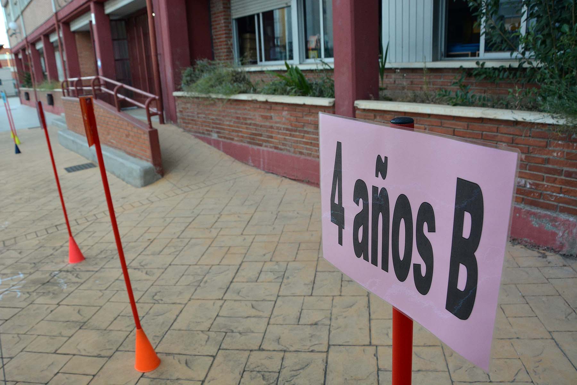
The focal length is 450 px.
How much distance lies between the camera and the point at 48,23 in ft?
60.2

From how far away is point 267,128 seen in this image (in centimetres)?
730

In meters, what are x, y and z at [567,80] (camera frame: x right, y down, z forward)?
(2.47, -0.99, 3.95)

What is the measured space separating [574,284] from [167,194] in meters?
5.33

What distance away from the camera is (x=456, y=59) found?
6898mm

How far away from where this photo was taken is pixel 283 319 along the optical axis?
3.41 m

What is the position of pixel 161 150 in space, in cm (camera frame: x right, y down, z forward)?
(-240, -80, 845)

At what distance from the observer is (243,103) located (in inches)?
306

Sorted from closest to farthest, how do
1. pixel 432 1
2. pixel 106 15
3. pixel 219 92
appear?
pixel 432 1 → pixel 219 92 → pixel 106 15

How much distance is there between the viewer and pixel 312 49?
9.61 metres

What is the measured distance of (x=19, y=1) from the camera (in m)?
23.9

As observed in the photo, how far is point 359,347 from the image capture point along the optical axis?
2.99m

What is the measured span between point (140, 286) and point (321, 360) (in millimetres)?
2038

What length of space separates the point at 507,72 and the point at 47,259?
5.62 m

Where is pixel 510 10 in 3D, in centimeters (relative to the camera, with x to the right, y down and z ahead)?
(305, -249, 611)

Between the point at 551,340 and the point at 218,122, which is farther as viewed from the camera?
the point at 218,122

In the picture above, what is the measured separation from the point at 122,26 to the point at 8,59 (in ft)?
174

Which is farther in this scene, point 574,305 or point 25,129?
point 25,129

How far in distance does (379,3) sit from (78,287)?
22.2 ft

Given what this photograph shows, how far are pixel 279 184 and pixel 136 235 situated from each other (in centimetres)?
228

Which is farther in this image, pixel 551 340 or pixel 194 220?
pixel 194 220

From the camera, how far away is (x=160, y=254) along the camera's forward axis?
484 centimetres

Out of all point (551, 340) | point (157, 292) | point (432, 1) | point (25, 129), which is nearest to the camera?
point (551, 340)
